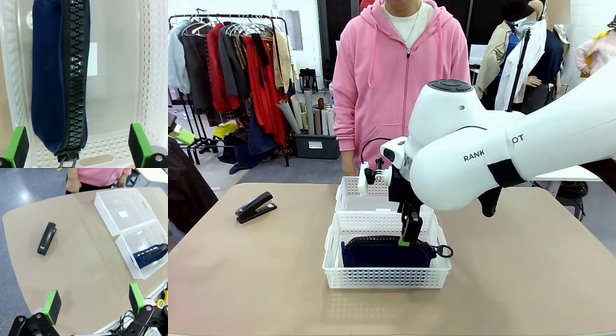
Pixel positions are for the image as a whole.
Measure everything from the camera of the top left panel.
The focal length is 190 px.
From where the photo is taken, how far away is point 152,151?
10.7 cm

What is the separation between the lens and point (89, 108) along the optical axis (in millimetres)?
304

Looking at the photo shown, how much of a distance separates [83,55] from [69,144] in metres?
0.101

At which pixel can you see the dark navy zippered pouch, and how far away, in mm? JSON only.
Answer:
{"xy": [60, 67], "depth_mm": 187}

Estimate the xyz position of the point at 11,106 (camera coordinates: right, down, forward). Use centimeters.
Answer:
(-7.8, 2.5, 19.6)

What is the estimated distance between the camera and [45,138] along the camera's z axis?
0.234m

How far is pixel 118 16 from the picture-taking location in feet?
0.908

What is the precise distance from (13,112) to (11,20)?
0.108 m

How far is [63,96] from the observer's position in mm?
193

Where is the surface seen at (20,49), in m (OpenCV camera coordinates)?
(-0.089, -0.047, 0.250)

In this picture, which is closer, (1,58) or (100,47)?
(1,58)

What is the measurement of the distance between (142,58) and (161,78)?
0.052 metres

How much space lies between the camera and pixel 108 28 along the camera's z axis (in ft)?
0.912

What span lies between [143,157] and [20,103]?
6.75 inches

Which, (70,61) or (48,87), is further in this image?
(48,87)

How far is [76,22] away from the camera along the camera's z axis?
0.567 ft

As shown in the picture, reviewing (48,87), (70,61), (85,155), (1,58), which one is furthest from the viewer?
(85,155)

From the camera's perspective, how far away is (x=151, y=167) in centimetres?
9.1
